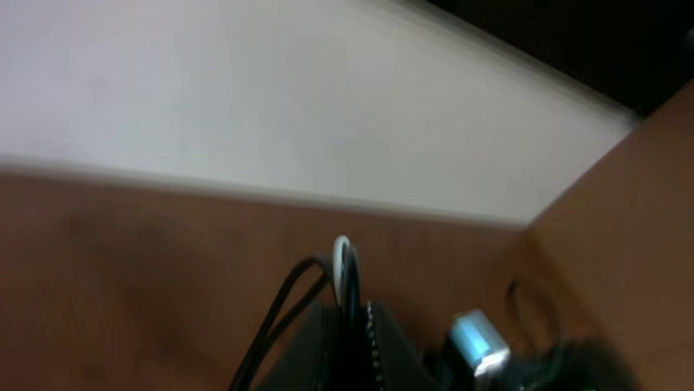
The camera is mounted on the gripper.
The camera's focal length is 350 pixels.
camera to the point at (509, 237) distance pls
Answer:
960 mm
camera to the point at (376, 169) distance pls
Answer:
690 mm
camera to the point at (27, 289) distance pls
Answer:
381 mm
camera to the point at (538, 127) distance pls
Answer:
738 mm
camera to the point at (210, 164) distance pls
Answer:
567 mm
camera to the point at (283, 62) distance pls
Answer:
475 mm
